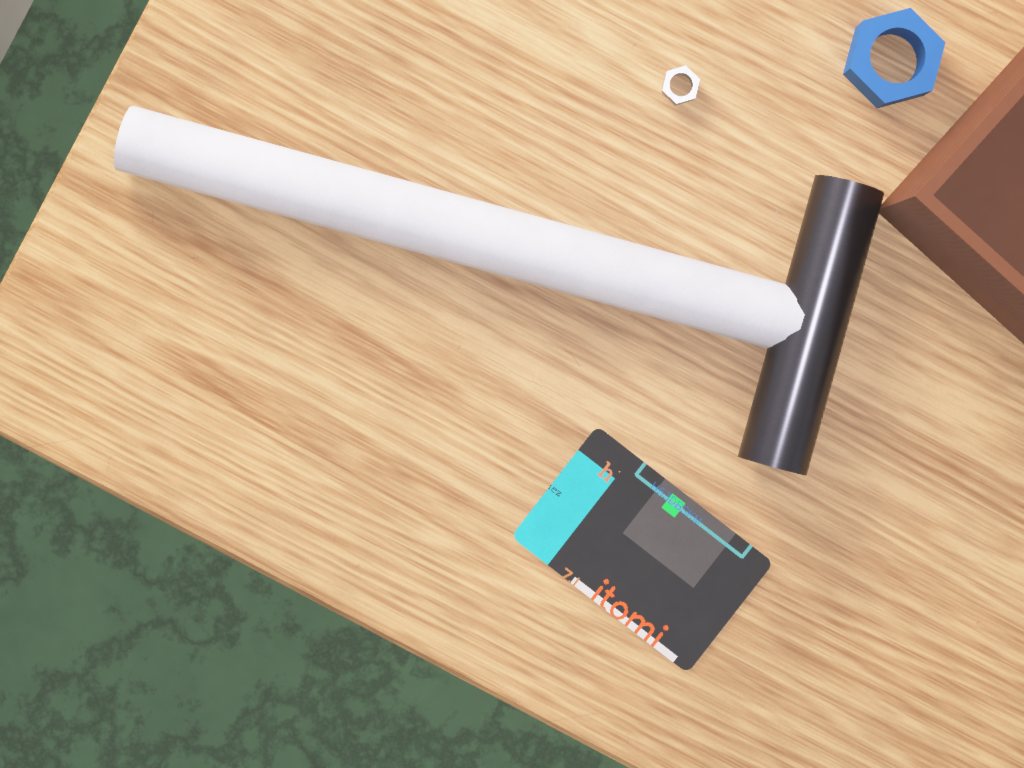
**What depth does the camera see the hammer @ (563, 257) at? Report lengths in millimetres. Answer in a sentence.**
Seen from the camera, the hammer @ (563, 257) lies at a depth of 749 millimetres.

**depth check: pixel (39, 458) beyond pixel (870, 366)?**
Yes

**Please estimate how far the card @ (642, 549) lies from pixel (39, 458). Report lengths in millimetres. Answer in a sentence.**
The straight-line distance between the card @ (642, 549) and pixel (39, 458) is 832 millimetres.

**What's the depth of the nut @ (916, 38) in this frame? Report lengths in millimetres. Answer in a sentence.**
The depth of the nut @ (916, 38) is 760 millimetres.

